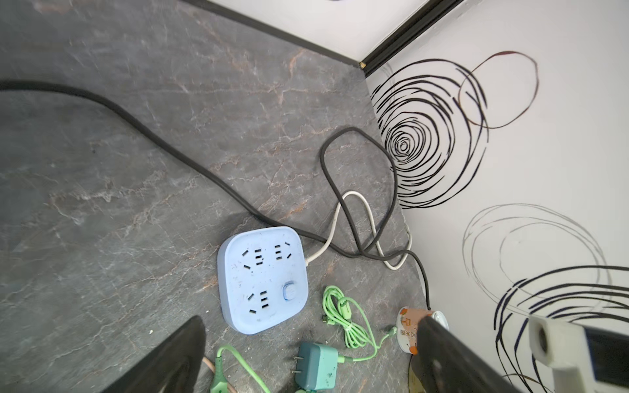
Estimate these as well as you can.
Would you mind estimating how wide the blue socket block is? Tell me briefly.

Probably around 101 mm.

